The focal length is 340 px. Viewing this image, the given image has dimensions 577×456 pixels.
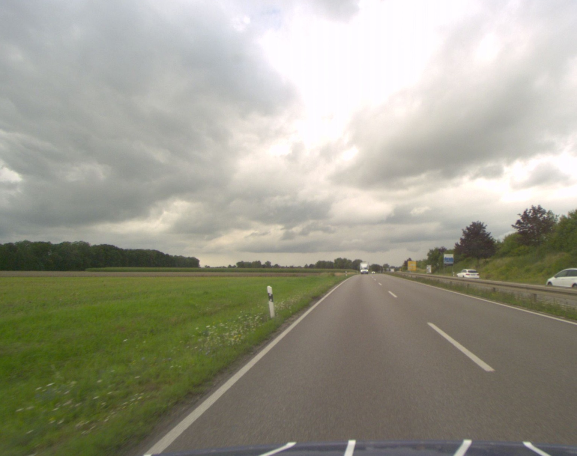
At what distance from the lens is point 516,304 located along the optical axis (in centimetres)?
1211

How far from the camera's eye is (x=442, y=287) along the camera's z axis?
2314 cm

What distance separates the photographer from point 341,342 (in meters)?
7.25

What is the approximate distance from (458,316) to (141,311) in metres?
9.88

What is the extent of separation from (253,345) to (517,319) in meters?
7.63

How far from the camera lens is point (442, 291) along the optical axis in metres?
19.0

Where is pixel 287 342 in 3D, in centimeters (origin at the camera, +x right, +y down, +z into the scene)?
(4, 257, 755)

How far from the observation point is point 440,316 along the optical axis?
32.3 ft

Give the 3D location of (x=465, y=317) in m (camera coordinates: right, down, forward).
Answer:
(5.52, 2.75, 9.57)

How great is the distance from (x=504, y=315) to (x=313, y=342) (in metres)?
6.69

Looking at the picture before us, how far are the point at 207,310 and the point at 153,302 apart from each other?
1.82 metres

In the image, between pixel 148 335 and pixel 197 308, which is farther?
pixel 197 308

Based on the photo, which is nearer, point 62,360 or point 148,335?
point 62,360

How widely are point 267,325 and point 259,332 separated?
39.4 inches

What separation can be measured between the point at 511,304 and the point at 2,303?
18.5 m

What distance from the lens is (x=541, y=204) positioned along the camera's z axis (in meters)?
41.8

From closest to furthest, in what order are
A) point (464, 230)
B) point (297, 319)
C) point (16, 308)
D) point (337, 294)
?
point (297, 319), point (16, 308), point (337, 294), point (464, 230)

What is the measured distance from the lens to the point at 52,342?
787cm

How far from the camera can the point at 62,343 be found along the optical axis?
7.89 metres

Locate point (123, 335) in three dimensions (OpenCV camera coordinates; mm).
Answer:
(-3853, 2653, 8896)

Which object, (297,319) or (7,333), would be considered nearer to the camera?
(7,333)

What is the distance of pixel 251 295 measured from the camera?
18626mm

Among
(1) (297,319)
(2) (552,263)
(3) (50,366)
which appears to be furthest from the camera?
(2) (552,263)
